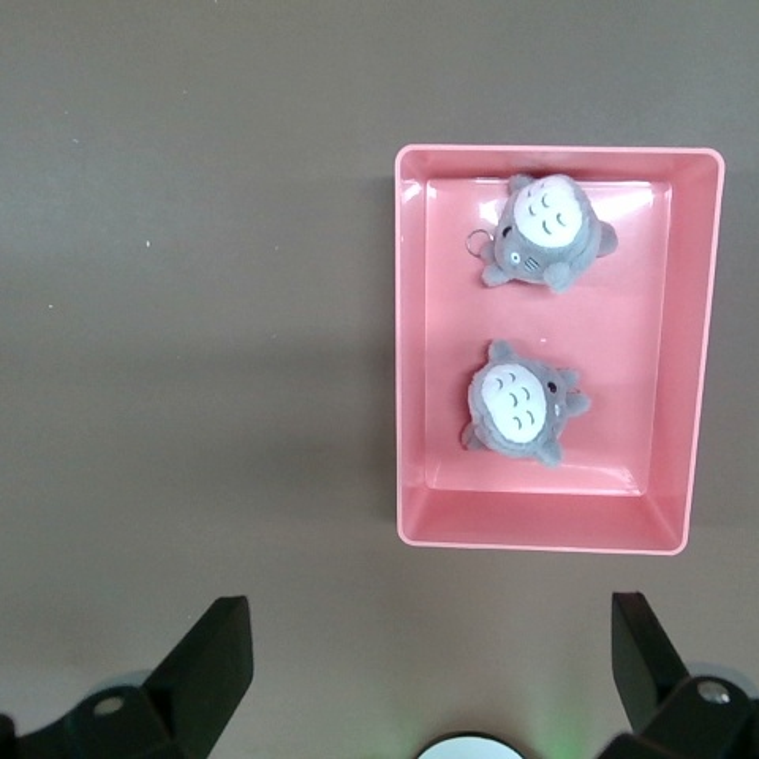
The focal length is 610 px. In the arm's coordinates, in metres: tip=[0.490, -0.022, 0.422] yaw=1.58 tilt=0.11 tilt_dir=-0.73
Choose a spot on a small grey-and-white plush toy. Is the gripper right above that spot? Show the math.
Small grey-and-white plush toy: at (522, 402)
Going straight down, the gripper lands at: (488, 362)
Error right in the image ≈ 0.030 m
Error up in the image ≈ -0.028 m
Image right, in the arm's axes = (cos(yaw), sin(yaw)) = (cos(1.58), sin(1.58)) = (-0.009, 1.000)
Image up, in the arm's axes = (-sin(yaw), cos(yaw)) = (-1.000, -0.009)
Move = error right × image right + error up × image up = 0.030 × (-0.009, 1.000) + (-0.028) × (-1.000, -0.009) = (0.028, 0.030) m
Target = tip + move = (0.490, -0.022) + (0.028, 0.030) = (0.518, 0.008) m
Distance to move = √(0.028² + 0.030²) = 0.041 m
Lined up (within 0.02 m)? 0.041 ≥ 0.02, so no
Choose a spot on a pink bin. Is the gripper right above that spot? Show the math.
Pink bin: at (628, 324)
Going straight down, the gripper lands at: (488, 362)
Error right in the image ≈ 0.128 m
Error up in the image ≈ 0.030 m
Image right, in the arm's axes = (cos(yaw), sin(yaw)) = (cos(1.58), sin(1.58)) = (-0.009, 1.000)
Image up, in the arm's axes = (-sin(yaw), cos(yaw)) = (-1.000, -0.009)
Move = error right × image right + error up × image up = 0.128 × (-0.009, 1.000) + 0.030 × (-1.000, -0.009) = (-0.031, 0.128) m
Target = tip + move = (0.490, -0.022) + (-0.031, 0.128) = (0.459, 0.106) m
Distance to move = √((-0.031)² + 0.128²) = 0.132 m
Lined up (within 0.02 m)? 0.132 ≥ 0.02, so no
